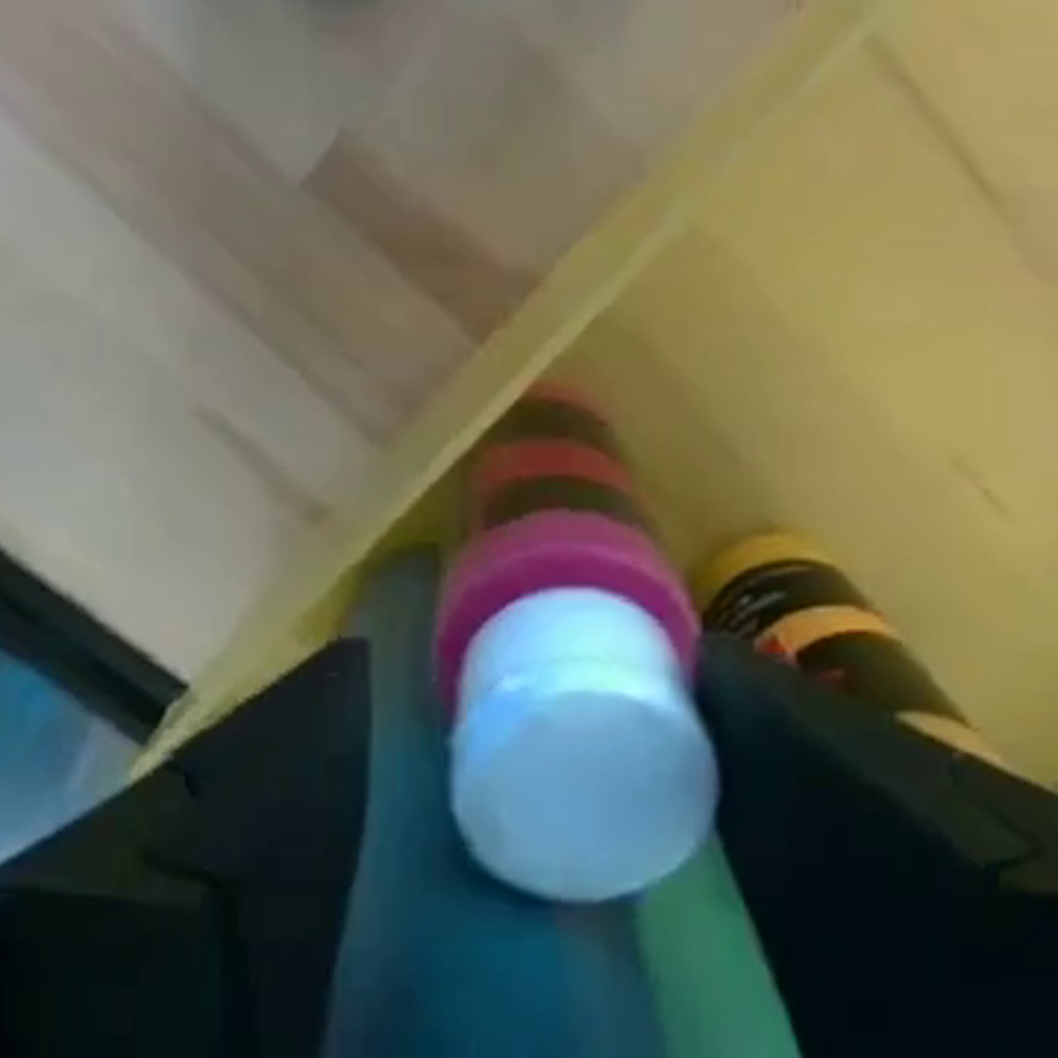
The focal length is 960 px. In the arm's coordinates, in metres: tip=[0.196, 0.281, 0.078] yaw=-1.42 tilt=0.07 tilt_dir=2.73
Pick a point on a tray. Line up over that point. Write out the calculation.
Tray: pixel (1056, 354)
Going straight down, the gripper lands at: (555, 684)
Error right in the image ≈ 0.099 m
Error up in the image ≈ 0.016 m
Image right, in the arm's axes = (cos(yaw), sin(yaw)) = (cos(-1.42), sin(-1.42)) = (0.150, -0.989)
Image up, in the arm's axes = (-sin(yaw), cos(yaw)) = (0.989, 0.150)
Move = error right × image right + error up × image up = 0.099 × (0.150, -0.989) + 0.016 × (0.989, 0.150) = (0.031, -0.096) m
Goal = tip + move = (0.196, 0.281) + (0.031, -0.096) = (0.227, 0.185) m
Distance to move = √(0.031² + (-0.096)²) = 0.101 m
Lined up before the move (within 0.02 m)? 0.101 ≥ 0.02, so no
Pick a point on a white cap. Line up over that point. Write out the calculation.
White cap: pixel (562, 692)
Going straight down, the gripper lands at: (555, 684)
Error right in the image ≈ 0.000 m
Error up in the image ≈ 0.008 m
Image right, in the arm's axes = (cos(yaw), sin(yaw)) = (cos(-1.42), sin(-1.42)) = (0.150, -0.989)
Image up, in the arm's axes = (-sin(yaw), cos(yaw)) = (0.989, 0.150)
Move = error right × image right + error up × image up = 0.000 × (0.150, -0.989) + 0.008 × (0.989, 0.150) = (0.008, 0.001) m
Goal = tip + move = (0.196, 0.281) + (0.008, 0.001) = (0.204, 0.282) m
Distance to move = √(0.008² + 0.001²) = 0.008 m
Lined up before the move (within 0.02 m)? 0.008 < 0.02, so yes
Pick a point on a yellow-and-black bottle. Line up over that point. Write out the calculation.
Yellow-and-black bottle: pixel (821, 630)
Going straight down, the gripper lands at: (555, 684)
Error right in the image ≈ 0.046 m
Error up in the image ≈ -0.020 m (measured in the arm's xy plane; from this camera angle, the point appears above the landing spot)
Image right, in the arm's axes = (cos(yaw), sin(yaw)) = (cos(-1.42), sin(-1.42)) = (0.150, -0.989)
Image up, in the arm's axes = (-sin(yaw), cos(yaw)) = (0.989, 0.150)
Move = error right × image right + error up × image up = 0.046 × (0.150, -0.989) + (-0.020) × (0.989, 0.150) = (-0.013, -0.048) m
Goal = tip + move = (0.196, 0.281) + (-0.013, -0.048) = (0.183, 0.233) m
Distance to move = √((-0.013)² + (-0.048)²) = 0.050 m
Lined up before the move (within 0.02 m)? 0.050 ≥ 0.02, so no
